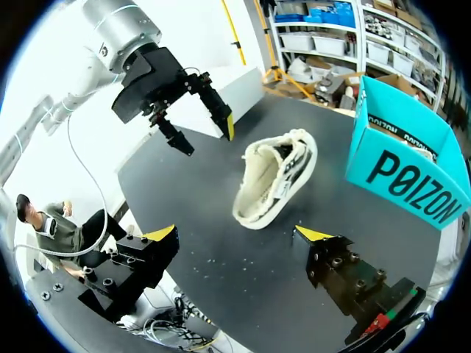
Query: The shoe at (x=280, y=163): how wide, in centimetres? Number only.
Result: 12
